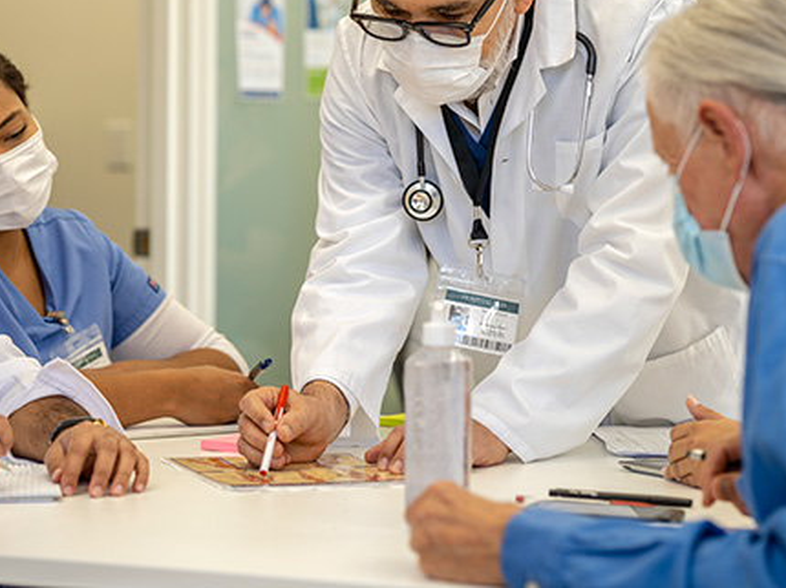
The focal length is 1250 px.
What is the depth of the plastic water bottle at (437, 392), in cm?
126.8
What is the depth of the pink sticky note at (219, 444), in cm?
200.0
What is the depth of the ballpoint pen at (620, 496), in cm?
145.8
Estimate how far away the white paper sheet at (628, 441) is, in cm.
191.3
